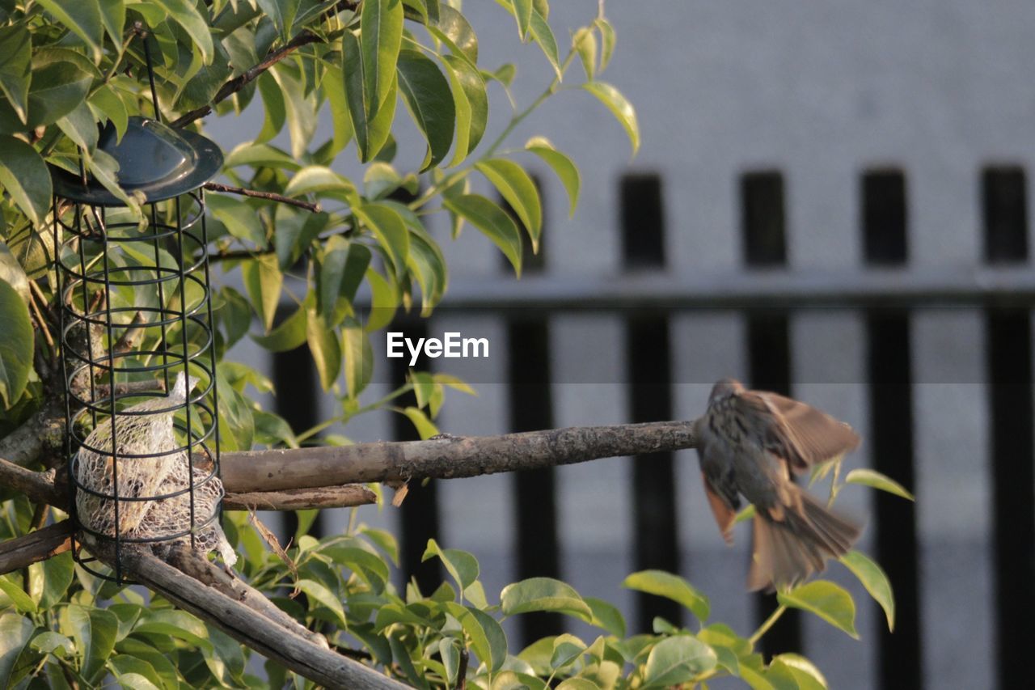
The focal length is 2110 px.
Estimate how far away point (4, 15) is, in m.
1.290
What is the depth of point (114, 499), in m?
1.404
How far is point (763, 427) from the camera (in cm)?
146.9
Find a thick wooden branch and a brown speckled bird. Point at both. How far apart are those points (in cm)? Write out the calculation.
Thick wooden branch: at (448, 455), depth ≈ 142.6 cm
Brown speckled bird: at (763, 478), depth ≈ 151.0 cm
Offset in the image plane ≈ 22.3 cm
Depth offset = 151.0 − 142.6 = 8.4 cm
Distance = √(offset in the image plane² + depth offset²) = √(22.3² + 8.4²) = 23.8 cm
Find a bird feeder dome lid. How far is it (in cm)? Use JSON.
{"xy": [146, 164], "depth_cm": 134.4}
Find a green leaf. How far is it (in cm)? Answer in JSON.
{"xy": [357, 103], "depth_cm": 133.8}
